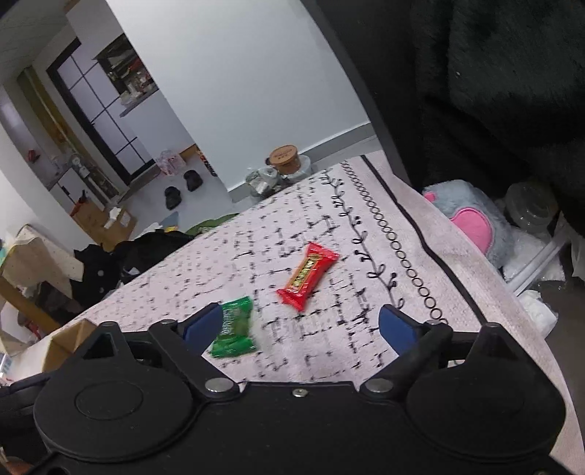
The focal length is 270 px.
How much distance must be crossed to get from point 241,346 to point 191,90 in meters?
1.162

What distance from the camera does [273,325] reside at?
0.254 meters

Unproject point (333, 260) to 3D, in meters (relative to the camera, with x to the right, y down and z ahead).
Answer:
(0.034, 0.020, 0.277)

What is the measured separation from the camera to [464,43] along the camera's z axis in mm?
123

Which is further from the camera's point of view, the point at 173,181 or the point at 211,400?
the point at 173,181

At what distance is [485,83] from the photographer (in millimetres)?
122

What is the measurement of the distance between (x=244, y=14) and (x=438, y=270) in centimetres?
120.3

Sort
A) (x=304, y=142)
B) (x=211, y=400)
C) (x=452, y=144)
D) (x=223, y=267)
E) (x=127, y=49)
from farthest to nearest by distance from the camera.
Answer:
(x=127, y=49) → (x=304, y=142) → (x=223, y=267) → (x=452, y=144) → (x=211, y=400)

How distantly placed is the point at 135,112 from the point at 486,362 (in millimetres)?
2673

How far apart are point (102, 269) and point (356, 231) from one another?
1541mm

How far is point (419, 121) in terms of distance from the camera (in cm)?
22.0

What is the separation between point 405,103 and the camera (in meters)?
0.217

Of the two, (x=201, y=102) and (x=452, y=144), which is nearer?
(x=452, y=144)

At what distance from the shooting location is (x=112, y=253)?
137.6 centimetres

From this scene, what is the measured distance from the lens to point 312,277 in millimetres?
269

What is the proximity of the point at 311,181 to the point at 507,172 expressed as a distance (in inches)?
10.35

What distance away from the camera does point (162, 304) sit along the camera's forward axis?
0.366 metres

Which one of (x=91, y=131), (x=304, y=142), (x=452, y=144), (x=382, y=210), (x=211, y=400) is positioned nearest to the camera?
(x=211, y=400)

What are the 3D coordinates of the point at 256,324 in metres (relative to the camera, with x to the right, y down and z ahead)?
(-0.045, 0.084, 0.266)

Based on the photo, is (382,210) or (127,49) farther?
(127,49)

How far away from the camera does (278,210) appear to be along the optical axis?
0.374 metres

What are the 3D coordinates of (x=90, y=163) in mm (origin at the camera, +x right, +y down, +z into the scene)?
(-2375, -876, 2315)

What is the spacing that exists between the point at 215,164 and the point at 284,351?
4.007ft
